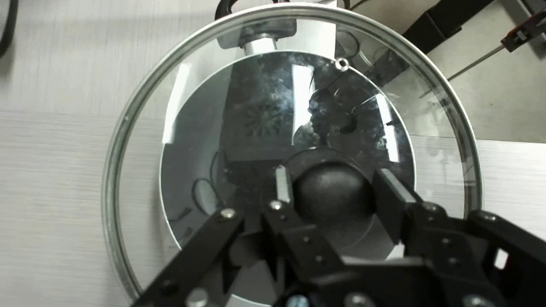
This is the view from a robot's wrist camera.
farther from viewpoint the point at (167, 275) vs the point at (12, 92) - the point at (12, 92)
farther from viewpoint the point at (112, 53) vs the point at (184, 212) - the point at (112, 53)
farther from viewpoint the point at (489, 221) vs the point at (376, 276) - the point at (489, 221)
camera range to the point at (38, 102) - 42.5 cm
